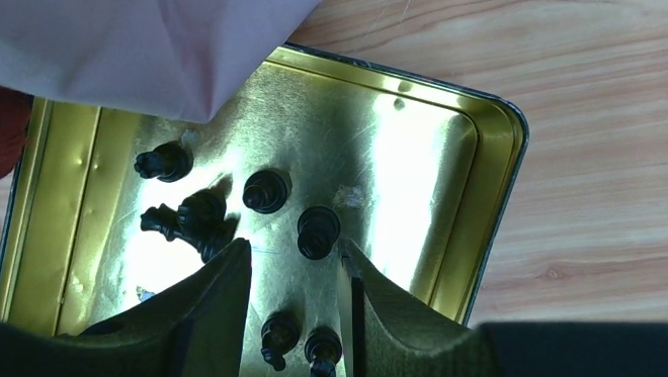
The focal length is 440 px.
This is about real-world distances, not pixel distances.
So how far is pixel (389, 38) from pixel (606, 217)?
0.129 m
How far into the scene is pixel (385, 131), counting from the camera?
0.197 m
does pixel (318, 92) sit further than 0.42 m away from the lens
nope
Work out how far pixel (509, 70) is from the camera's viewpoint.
0.199 m
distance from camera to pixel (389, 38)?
0.197 m
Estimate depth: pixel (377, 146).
0.198 m
